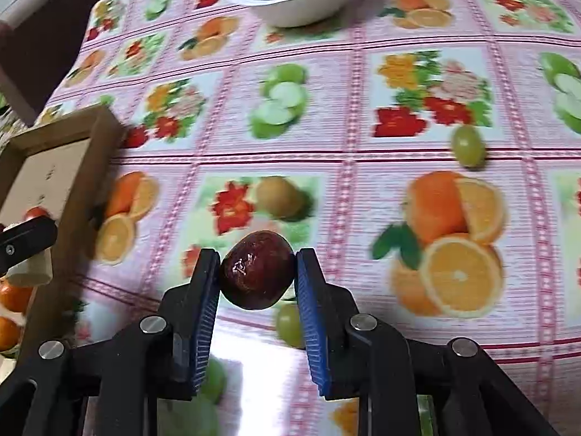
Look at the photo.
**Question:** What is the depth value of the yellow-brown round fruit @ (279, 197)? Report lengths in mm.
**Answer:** 201 mm.

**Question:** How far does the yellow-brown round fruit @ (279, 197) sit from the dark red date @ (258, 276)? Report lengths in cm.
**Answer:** 9.5 cm.

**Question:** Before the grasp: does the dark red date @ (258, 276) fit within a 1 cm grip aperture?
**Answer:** No.

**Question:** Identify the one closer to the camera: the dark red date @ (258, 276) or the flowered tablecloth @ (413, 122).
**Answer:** The dark red date.

